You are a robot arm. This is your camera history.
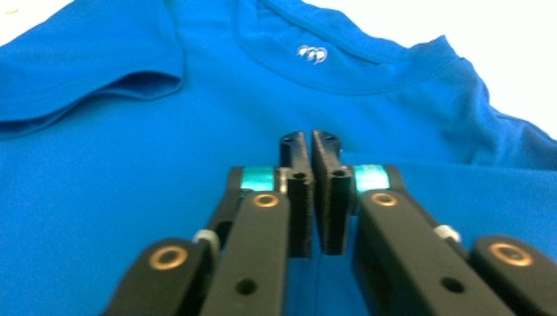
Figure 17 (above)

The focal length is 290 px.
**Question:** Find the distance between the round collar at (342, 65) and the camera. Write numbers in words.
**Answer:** Fifteen centimetres.

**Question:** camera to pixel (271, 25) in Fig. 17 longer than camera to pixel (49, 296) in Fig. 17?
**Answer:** Yes.

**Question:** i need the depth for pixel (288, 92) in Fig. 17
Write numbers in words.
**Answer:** Fifteen centimetres.

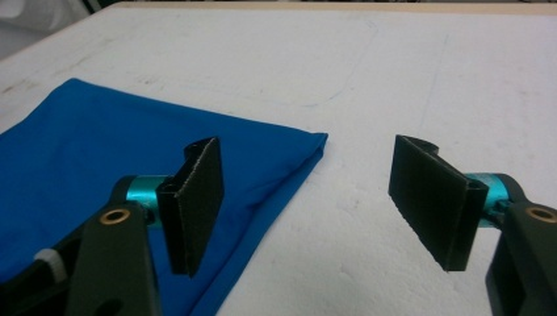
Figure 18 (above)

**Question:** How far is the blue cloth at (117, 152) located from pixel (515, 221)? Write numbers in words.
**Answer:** Twenty-seven centimetres.

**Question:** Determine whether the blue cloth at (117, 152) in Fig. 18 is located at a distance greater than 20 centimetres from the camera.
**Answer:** Yes.

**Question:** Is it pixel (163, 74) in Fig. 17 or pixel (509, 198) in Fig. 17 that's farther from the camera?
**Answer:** Pixel (163, 74) in Fig. 17.

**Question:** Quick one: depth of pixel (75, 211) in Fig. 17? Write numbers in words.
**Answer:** Thirteen centimetres.

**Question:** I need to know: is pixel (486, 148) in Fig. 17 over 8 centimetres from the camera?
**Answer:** Yes.

